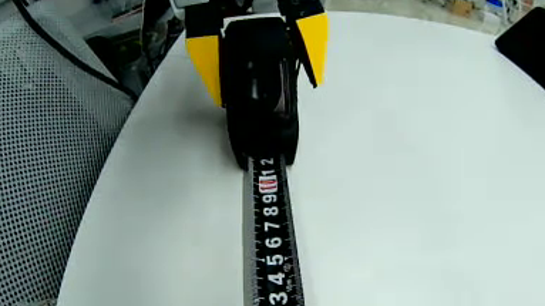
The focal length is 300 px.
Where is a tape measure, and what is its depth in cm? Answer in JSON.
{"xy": [276, 292], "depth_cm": 13.3}
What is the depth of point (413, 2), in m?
2.89
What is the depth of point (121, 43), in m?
1.02
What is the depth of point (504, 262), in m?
0.15
